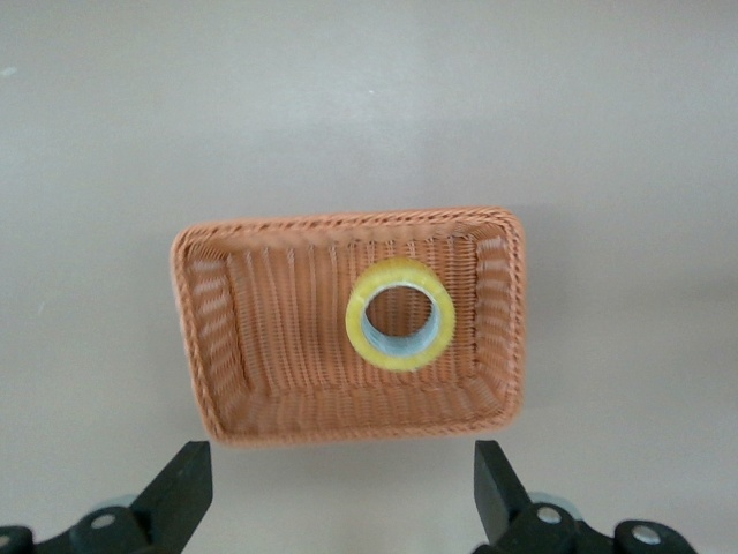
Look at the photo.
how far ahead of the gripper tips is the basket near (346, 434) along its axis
0.303 metres

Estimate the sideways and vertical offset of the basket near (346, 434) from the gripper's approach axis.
0.018 metres left and 0.128 metres down

